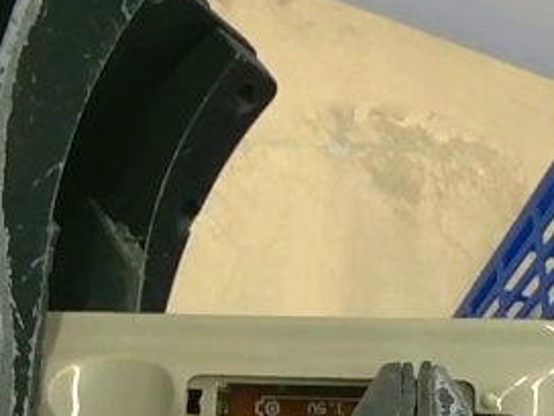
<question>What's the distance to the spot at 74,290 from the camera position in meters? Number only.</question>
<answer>0.189</answer>
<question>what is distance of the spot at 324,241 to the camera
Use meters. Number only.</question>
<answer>0.508</answer>
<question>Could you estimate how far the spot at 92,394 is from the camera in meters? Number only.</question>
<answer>0.163</answer>
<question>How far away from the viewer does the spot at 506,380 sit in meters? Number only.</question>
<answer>0.141</answer>
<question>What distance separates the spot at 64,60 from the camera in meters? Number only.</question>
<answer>0.163</answer>
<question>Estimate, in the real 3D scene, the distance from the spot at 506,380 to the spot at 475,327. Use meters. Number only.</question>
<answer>0.012</answer>
